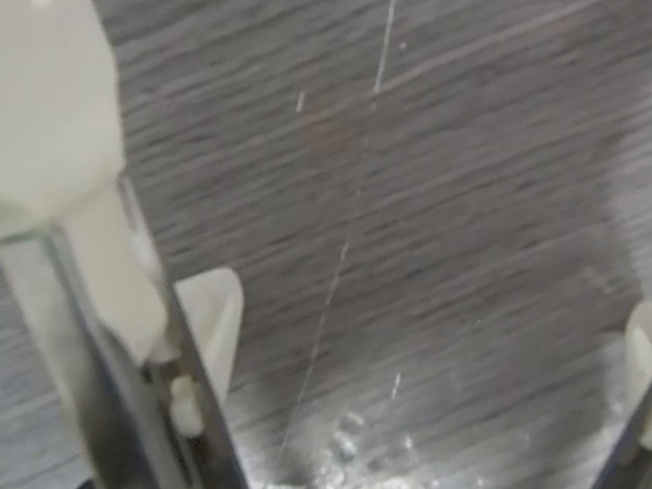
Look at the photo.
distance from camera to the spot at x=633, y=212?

The spot at x=633, y=212 sits about 10.2 cm away.

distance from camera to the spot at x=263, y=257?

The spot at x=263, y=257 sits about 10.6 cm away.

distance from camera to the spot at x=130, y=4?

The spot at x=130, y=4 sits about 9.7 cm away.

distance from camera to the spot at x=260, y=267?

The spot at x=260, y=267 sits about 10.7 cm away.

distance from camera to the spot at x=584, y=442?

The spot at x=584, y=442 sits about 11.2 cm away.

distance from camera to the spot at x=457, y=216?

The spot at x=457, y=216 sits about 10.3 cm away.

